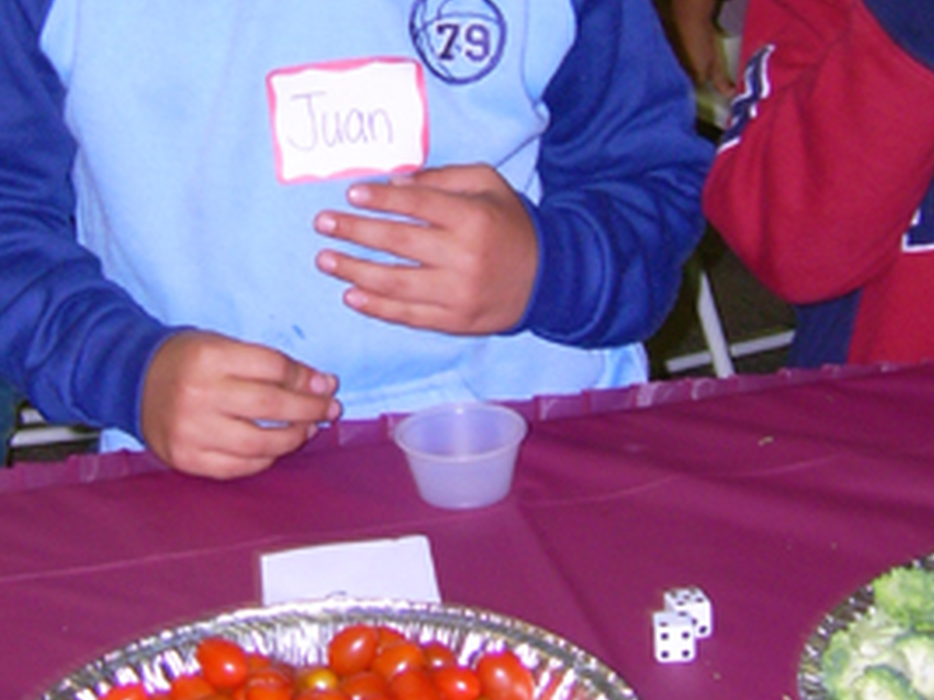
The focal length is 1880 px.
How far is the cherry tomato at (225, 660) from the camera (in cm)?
117.0
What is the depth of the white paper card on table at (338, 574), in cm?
134.7
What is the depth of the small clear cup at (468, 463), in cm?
145.8
